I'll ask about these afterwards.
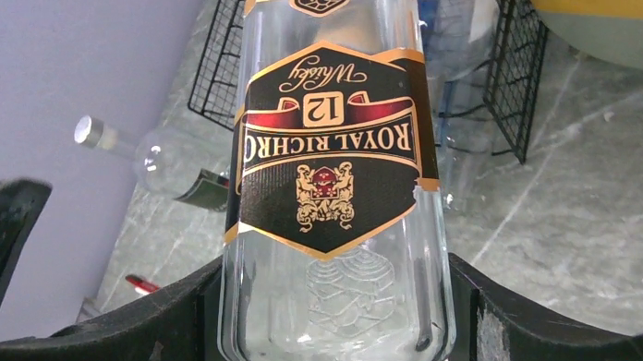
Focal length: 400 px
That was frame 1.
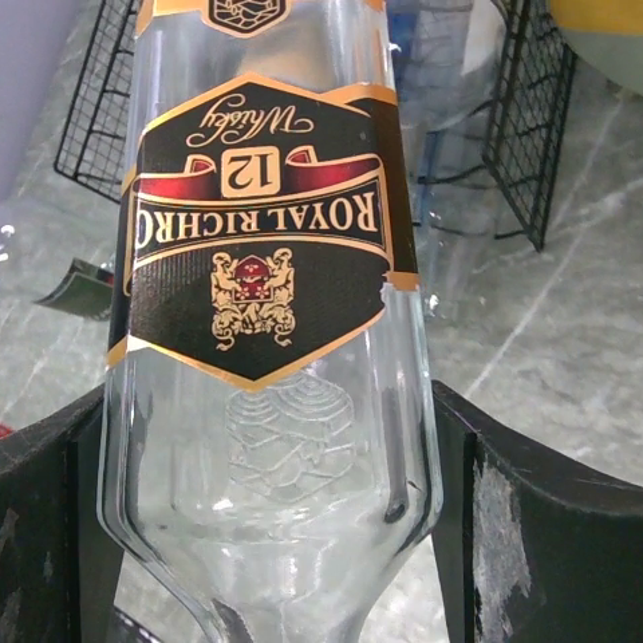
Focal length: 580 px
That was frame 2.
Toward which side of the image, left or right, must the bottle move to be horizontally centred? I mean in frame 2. right
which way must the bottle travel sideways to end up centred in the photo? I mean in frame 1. right
